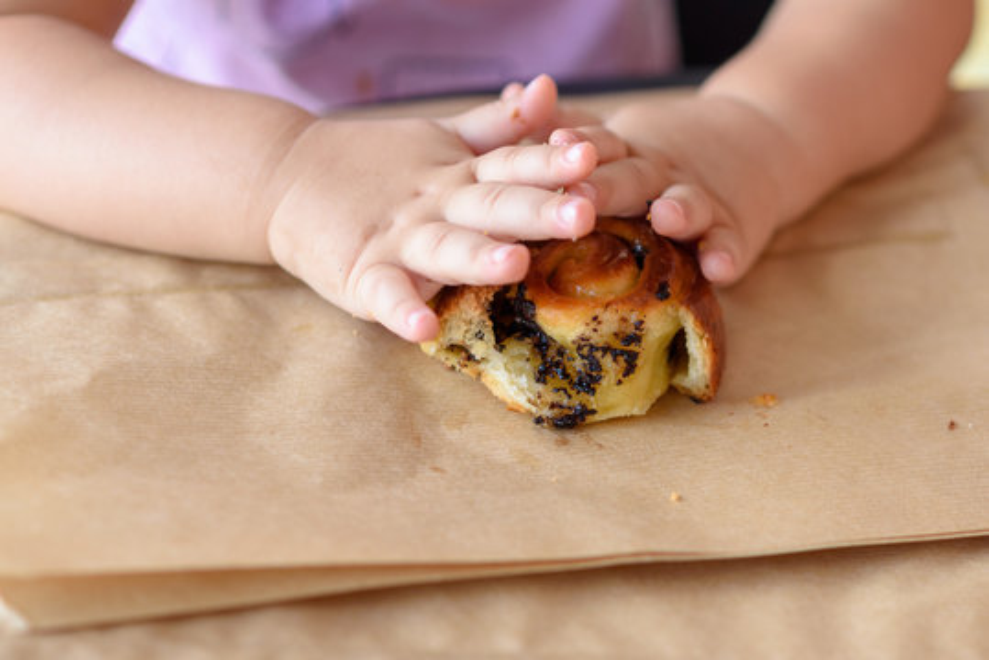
Estimate how far from the lens the chocolate bun at x=588, y=329 is. Measure in cm. Digits only.
40.7
Need depth of the surface at x=690, y=543 from the camera. Measure in cm. Digits only.
37.5
How far from the camera would you say the surface at x=147, y=208 is? Measure in cm. Digits only.
45.1
Tell me if the surface at x=538, y=294 is nearer to the camera than 20 cm.
No
What's the as-the-crow-flies distance from the surface at x=147, y=208 to the chocolate bun at x=588, y=329? Measure in cm. Digits only.
14.1
Where along the depth axis is the surface at x=626, y=567, counting from the camera? Measure in cm. Digits only.
37.8
What's the length of the vector from the surface at x=626, y=567 to the surface at x=538, y=294? Measure in cm. Digits only.
8.0
